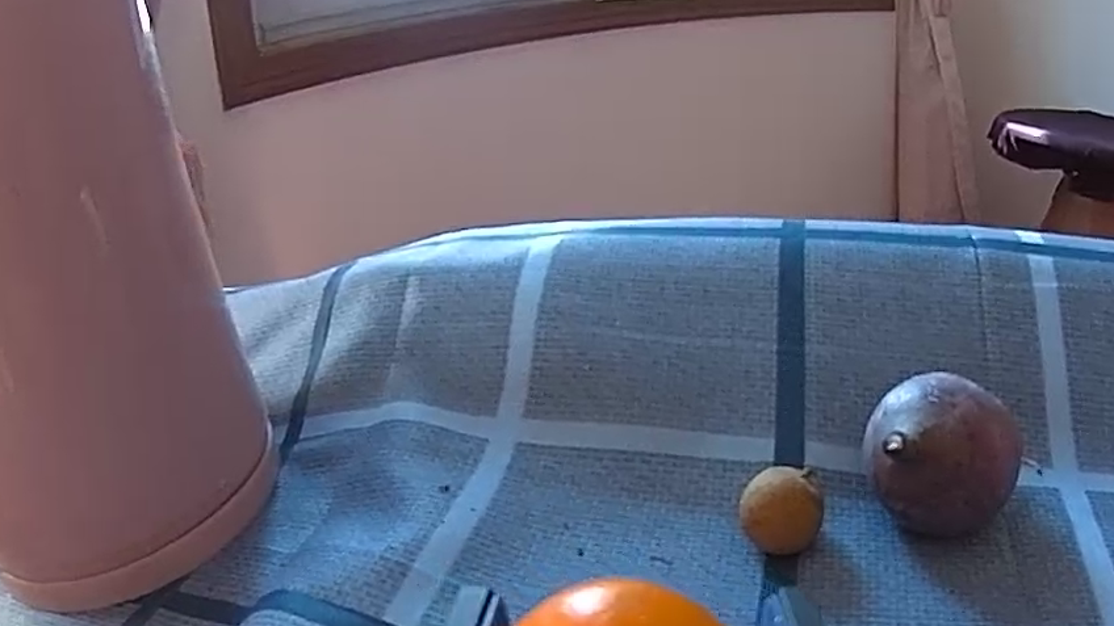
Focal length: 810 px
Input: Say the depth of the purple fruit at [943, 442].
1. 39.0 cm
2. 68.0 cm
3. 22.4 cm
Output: 3
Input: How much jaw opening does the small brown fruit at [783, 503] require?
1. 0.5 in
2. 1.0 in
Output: 2
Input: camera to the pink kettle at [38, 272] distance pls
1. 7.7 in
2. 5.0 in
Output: 1
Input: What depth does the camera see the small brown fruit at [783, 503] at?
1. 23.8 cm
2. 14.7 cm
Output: 1
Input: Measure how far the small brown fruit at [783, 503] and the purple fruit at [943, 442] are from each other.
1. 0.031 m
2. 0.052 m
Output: 2
